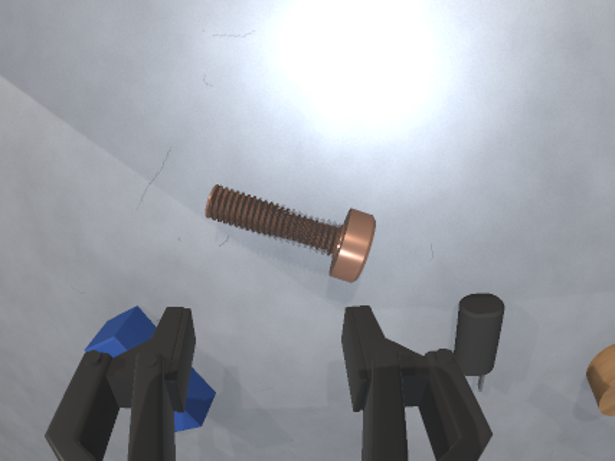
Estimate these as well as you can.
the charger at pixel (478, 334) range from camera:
19.3 cm.
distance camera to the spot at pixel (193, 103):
18.2 cm.
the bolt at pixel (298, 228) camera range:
18.1 cm.
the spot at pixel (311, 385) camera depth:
25.0 cm.
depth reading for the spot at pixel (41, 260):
24.0 cm.
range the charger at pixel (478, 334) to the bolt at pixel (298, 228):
10.0 cm.
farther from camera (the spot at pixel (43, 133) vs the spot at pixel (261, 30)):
The spot at pixel (43, 133).
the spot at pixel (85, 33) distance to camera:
17.1 cm.
